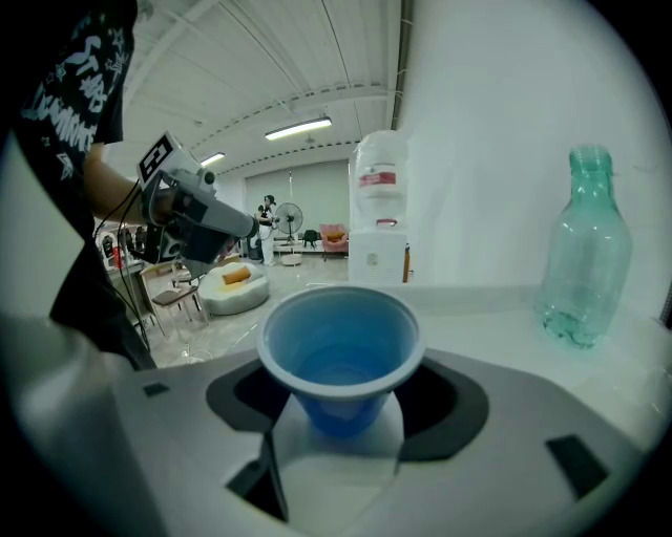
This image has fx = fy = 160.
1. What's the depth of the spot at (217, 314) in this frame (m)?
I'd say 1.425 metres.
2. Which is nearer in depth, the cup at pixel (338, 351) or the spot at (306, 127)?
The cup at pixel (338, 351), by the look of it.
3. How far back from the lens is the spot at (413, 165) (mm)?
Around 1440 millimetres.
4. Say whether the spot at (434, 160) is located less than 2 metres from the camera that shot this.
yes
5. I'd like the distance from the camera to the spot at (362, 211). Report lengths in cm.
79.1 centimetres, roughly.
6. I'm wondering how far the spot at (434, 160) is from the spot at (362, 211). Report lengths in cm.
Best guess: 67.6 centimetres.
